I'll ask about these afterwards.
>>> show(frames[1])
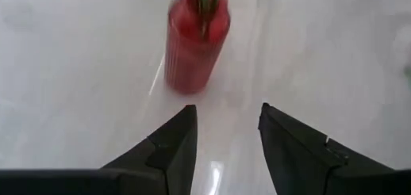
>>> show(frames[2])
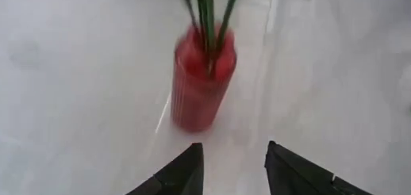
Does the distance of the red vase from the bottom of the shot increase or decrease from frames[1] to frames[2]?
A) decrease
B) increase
A
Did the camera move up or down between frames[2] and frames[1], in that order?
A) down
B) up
A
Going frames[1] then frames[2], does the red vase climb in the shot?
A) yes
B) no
B
